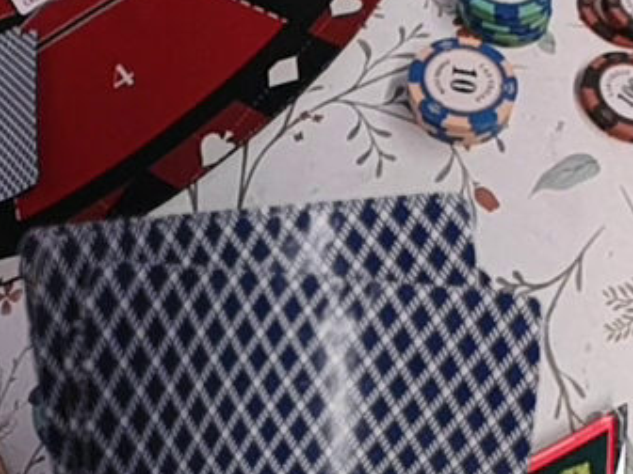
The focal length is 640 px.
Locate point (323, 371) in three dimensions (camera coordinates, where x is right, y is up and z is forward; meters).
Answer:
(0.001, -0.013, 0.062)

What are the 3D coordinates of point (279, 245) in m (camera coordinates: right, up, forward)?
(-0.004, -0.001, 0.067)

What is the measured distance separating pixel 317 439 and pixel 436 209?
0.03 meters

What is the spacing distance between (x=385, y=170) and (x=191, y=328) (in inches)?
6.96

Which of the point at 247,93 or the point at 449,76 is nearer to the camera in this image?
the point at 449,76

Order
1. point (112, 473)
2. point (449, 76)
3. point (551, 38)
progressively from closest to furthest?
point (112, 473) → point (449, 76) → point (551, 38)

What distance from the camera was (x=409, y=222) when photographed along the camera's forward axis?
0.07 m

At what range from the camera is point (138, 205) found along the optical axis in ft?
0.77

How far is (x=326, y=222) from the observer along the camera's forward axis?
0.231 feet

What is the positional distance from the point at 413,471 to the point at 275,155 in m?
0.18

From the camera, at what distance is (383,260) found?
72mm

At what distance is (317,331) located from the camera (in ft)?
0.20

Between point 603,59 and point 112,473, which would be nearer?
point 112,473

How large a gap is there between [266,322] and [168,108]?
0.20m

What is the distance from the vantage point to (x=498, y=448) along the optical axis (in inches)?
2.57

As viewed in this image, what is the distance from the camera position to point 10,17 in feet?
0.92

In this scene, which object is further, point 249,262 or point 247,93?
point 247,93

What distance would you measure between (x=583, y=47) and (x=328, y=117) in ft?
0.36

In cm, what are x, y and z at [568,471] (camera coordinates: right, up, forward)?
(8.0, -7.3, 18.2)

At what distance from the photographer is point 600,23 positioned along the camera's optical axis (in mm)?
242

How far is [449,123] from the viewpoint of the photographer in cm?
21.7

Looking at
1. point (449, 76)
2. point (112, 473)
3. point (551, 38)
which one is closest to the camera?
point (112, 473)
